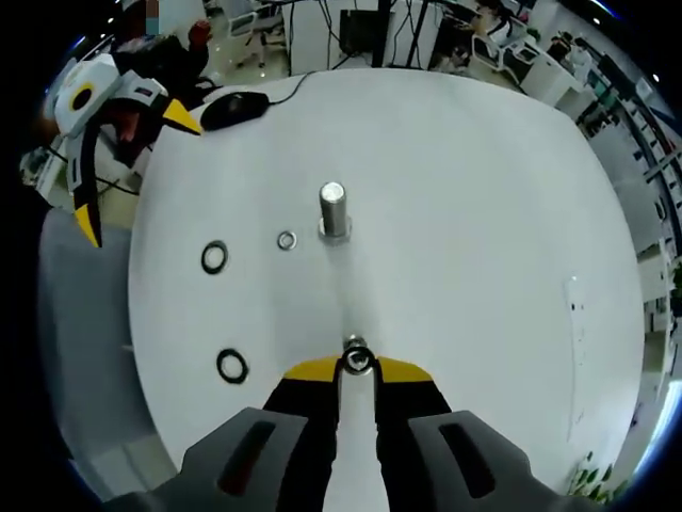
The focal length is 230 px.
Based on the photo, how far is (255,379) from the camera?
17.4cm

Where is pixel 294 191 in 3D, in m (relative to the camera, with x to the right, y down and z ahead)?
(-0.057, -0.073, 0.224)

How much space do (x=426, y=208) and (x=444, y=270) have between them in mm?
67

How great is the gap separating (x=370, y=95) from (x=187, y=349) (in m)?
0.406

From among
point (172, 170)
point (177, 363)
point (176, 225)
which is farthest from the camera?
point (172, 170)

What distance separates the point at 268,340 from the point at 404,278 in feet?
0.446

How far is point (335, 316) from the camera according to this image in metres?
0.192

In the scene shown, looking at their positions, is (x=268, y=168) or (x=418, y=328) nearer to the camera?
(x=418, y=328)

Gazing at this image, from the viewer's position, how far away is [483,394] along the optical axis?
0.171 metres

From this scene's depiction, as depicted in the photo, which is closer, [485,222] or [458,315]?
[458,315]

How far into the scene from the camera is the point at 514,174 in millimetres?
246

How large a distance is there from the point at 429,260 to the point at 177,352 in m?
0.280

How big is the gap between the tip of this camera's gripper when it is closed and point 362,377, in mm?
65

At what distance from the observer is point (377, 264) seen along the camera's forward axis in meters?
0.205

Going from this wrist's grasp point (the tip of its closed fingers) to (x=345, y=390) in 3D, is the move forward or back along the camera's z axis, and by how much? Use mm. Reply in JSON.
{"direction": "forward", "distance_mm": 49}

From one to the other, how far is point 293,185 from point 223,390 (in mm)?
224

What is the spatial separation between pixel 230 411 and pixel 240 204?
216 millimetres

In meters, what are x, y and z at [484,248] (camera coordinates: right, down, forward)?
(0.146, -0.014, 0.213)

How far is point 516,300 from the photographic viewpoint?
19.8 cm

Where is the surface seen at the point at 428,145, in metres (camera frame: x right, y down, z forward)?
(0.101, -0.147, 0.248)

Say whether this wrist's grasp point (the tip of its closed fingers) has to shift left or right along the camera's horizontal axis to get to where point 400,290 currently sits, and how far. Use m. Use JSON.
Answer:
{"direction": "right", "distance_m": 0.042}

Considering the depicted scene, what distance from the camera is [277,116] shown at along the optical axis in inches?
10.11

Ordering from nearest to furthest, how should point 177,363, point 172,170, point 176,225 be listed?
point 177,363 < point 176,225 < point 172,170

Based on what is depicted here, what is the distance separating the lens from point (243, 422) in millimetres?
49

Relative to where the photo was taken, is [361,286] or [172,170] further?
[172,170]

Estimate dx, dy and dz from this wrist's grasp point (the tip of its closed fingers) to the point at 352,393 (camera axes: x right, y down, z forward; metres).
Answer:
(-0.001, 0.053, 0.048)

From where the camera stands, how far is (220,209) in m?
0.217
